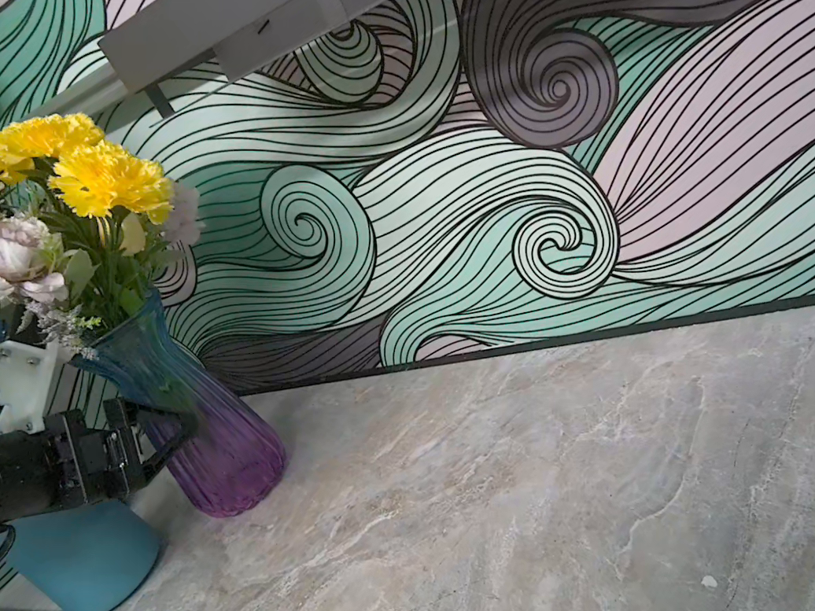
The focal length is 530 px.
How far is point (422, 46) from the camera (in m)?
0.48
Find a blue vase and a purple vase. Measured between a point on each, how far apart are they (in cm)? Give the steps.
Blue vase: pixel (83, 551), depth ≈ 50.7 cm
Purple vase: pixel (225, 466), depth ≈ 55.6 cm
Difference in the image plane ≈ 13.3 cm
Depth difference = 55.6 - 50.7 = 4.9 cm
Distance = sqrt(difference in the image plane^2 + depth difference^2) = sqrt(13.3^2 + 4.9^2) = 14.2 cm
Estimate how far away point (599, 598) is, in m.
0.36
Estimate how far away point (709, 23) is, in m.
0.42
